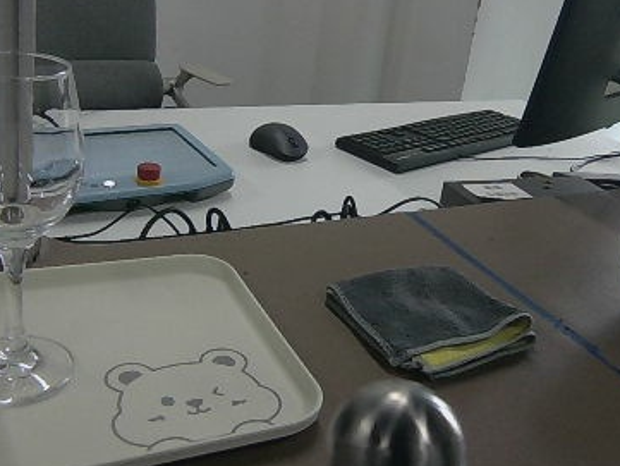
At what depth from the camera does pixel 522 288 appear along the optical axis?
0.704 meters

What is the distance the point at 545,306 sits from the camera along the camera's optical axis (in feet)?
2.214

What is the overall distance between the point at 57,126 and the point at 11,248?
3.04 inches

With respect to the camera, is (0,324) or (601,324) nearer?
(0,324)

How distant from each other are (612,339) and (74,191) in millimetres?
431

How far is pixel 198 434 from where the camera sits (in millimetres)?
479

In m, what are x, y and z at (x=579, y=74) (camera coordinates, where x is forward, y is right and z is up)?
(0.983, 0.339, 0.199)

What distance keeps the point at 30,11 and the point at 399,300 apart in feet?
1.126

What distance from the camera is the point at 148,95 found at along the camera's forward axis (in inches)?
89.01

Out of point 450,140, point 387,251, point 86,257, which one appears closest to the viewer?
point 86,257

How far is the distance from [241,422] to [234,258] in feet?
0.718

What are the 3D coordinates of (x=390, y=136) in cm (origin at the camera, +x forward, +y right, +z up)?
(138.1, 14.1, 16.8)

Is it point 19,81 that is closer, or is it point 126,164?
point 19,81

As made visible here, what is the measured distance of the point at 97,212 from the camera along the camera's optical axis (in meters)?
0.977

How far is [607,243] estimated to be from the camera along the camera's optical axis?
2.693ft

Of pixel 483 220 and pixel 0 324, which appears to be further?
pixel 483 220

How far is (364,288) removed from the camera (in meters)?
0.639

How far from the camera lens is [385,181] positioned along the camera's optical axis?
47.96 inches

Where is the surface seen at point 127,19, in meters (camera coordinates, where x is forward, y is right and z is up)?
(2.220, -0.509, 0.596)

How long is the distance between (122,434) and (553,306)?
0.378m

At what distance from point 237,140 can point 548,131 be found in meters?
0.527

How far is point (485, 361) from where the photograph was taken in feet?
1.915

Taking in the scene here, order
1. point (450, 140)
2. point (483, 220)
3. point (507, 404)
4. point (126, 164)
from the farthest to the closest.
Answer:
point (450, 140), point (126, 164), point (483, 220), point (507, 404)
